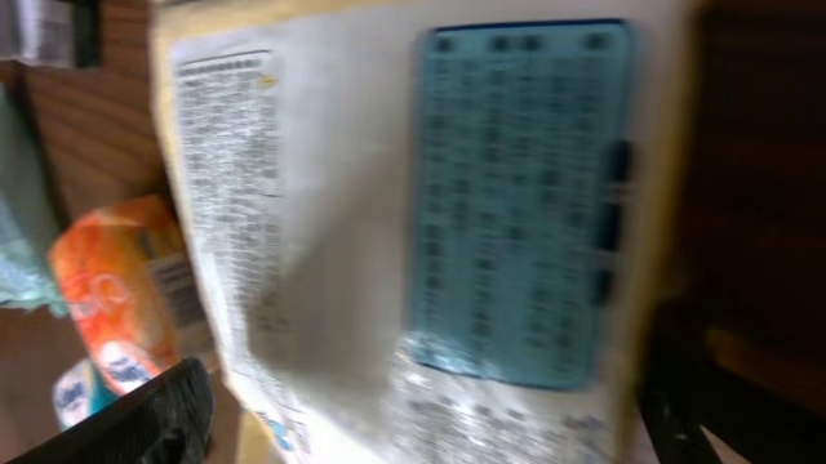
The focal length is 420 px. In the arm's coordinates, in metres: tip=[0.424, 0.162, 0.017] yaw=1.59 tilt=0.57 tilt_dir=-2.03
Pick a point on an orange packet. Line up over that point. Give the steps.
Orange packet: at (119, 259)
Spot straight below the gripper: (408, 383)
Gap right in the picture ~ -0.124 m
Gap up in the picture ~ 0.013 m
Picture right, in the arm's axes = (cos(yaw), sin(yaw)) = (cos(1.59), sin(1.59)) = (-0.019, 1.000)
Picture up, in the arm's axes = (-sin(yaw), cos(yaw)) = (-1.000, -0.019)
Move = gap right * picture right + gap up * picture up = -0.124 * (-0.019, 1.000) + 0.013 * (-1.000, -0.019) = (-0.011, -0.124) m
Goal = tip + move = (0.424, 0.162) + (-0.011, -0.124) = (0.413, 0.038) m
Distance to move = sqrt((-0.011)**2 + (-0.124)**2) = 0.124 m
Lined up to begin with (within 0.02 m)? 0.124 >= 0.02, so no
